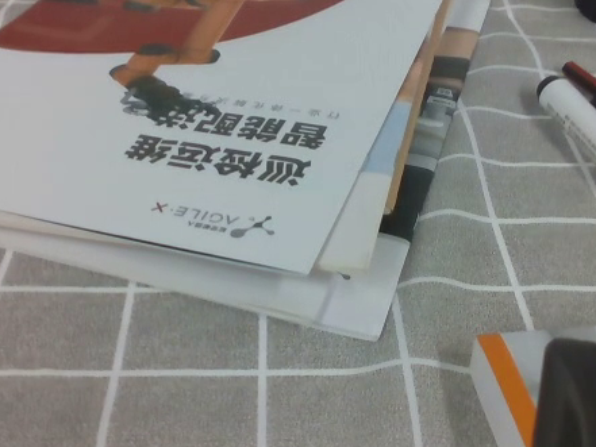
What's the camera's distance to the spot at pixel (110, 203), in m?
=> 0.319 metres.
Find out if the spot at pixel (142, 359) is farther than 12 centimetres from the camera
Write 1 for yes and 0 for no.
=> 1
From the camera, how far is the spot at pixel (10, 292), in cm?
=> 30.0 centimetres.
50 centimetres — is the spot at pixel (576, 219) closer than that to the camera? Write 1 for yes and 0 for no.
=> 1
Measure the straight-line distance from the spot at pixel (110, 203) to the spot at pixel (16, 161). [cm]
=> 5.3 centimetres.
